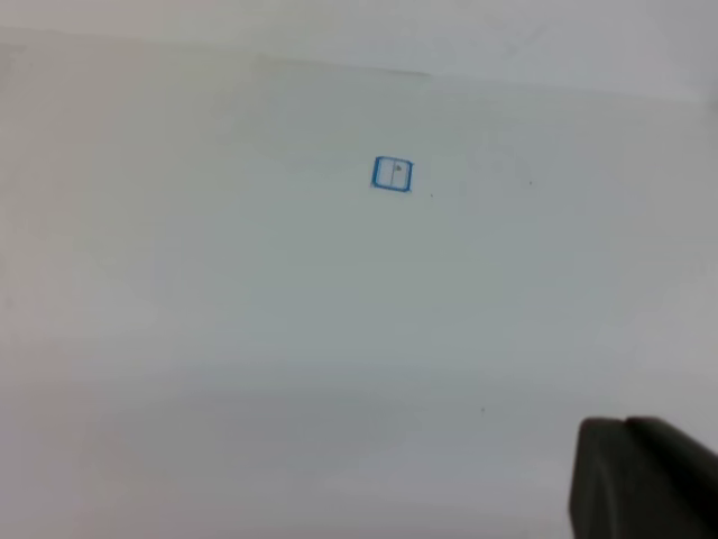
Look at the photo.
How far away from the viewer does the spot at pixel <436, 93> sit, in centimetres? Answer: 54.4
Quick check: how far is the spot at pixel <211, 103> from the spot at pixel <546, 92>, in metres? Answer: 0.277
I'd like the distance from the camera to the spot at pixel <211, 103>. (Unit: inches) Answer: 19.0
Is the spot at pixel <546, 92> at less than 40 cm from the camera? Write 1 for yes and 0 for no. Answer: 0
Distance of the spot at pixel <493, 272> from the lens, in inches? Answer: 15.9
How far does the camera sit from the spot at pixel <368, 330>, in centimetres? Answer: 35.3
